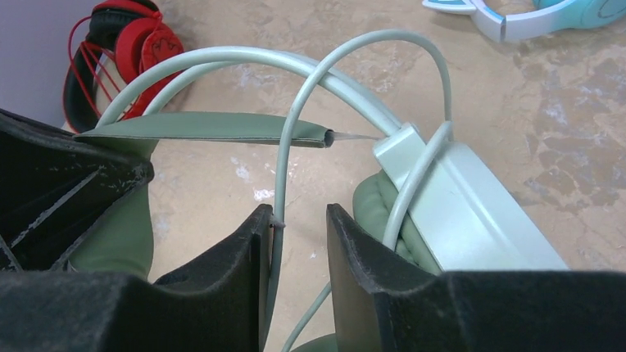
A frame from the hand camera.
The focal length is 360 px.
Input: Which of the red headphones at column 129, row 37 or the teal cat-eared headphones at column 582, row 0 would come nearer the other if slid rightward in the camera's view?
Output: the red headphones
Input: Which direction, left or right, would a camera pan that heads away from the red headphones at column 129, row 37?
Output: right
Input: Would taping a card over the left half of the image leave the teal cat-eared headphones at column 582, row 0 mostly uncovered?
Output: yes
